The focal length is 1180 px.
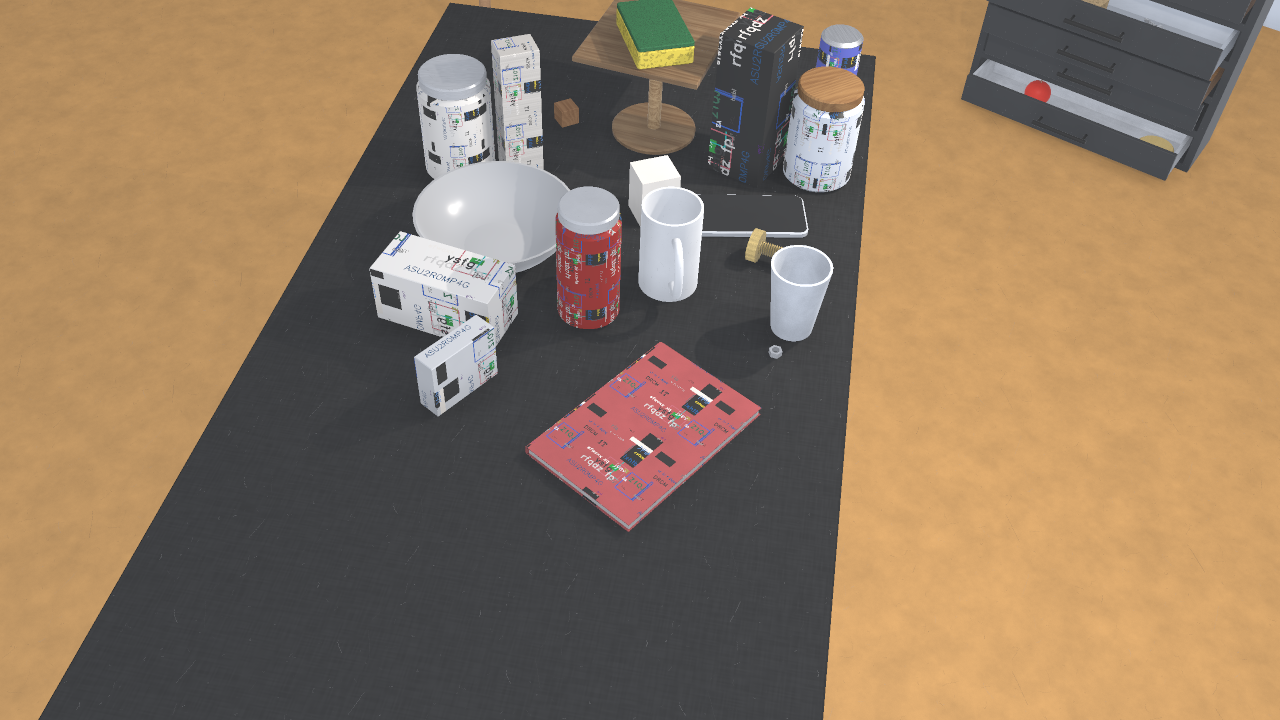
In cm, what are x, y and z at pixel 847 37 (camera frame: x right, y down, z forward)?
(26.0, -40.3, 147.9)

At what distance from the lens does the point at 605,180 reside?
1.480 metres

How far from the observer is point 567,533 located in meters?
1.110

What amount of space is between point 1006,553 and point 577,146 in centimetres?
106.1

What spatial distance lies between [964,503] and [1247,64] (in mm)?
1795

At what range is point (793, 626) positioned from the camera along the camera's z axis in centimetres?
104.9

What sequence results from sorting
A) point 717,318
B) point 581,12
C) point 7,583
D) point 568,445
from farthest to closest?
point 581,12, point 7,583, point 717,318, point 568,445

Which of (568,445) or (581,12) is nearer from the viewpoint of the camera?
(568,445)

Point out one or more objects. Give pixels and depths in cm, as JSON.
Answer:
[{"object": "bowl", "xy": [493, 211], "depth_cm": 141.8}, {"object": "box", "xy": [518, 99], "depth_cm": 139.1}]

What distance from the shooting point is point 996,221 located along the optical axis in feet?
8.689

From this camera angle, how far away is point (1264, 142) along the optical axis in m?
2.892

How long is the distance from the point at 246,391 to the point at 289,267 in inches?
51.60

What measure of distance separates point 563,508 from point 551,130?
611mm

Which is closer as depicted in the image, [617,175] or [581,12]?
[617,175]

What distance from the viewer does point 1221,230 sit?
265.2 centimetres

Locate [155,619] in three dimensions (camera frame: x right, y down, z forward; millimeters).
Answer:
(-424, 227, 1033)

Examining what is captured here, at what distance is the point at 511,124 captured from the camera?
1.413 m

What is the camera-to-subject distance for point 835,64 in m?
1.487
